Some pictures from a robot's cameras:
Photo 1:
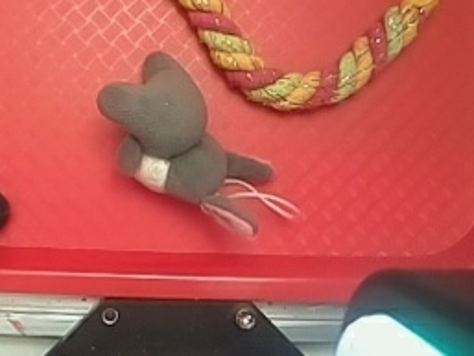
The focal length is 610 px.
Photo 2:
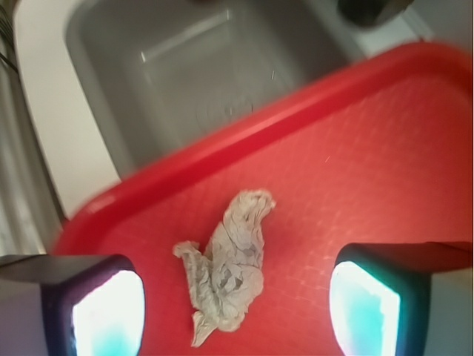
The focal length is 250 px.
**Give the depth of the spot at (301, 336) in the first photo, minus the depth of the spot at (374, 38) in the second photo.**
15.1 centimeters

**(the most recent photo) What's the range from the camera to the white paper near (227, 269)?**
10.6 centimeters

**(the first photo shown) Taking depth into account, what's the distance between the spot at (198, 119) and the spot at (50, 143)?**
7.6 centimeters

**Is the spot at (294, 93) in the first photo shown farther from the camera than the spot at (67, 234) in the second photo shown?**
Yes

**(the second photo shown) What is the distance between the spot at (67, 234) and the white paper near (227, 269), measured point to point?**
9.3 centimeters

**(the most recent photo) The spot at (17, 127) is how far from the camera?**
16.1 centimeters

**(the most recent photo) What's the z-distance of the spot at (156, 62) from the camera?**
20.2 centimeters

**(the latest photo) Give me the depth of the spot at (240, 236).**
11.2 centimeters

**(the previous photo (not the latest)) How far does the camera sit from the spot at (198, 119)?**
26.0 centimeters

